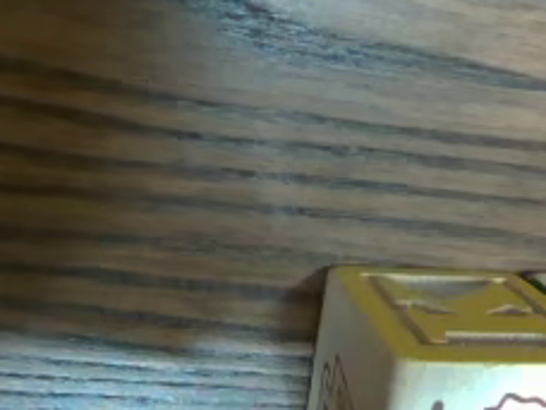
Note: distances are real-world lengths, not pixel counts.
- the point at column 336, row 25 to the point at column 13, row 284 dist: 0.055 meters
- estimated depth of the point at column 286, row 44: 0.102 meters
- true distance the point at column 453, row 113 to the point at column 68, row 248: 0.056 meters
- the point at column 171, row 17 depth from viewpoint: 0.098 meters
- estimated depth of the point at column 13, row 284: 0.104 meters
- the point at column 336, row 25 observed depth: 0.102 meters
- estimated 3D distance, the point at column 286, row 44 to the point at column 171, row 17: 0.015 meters
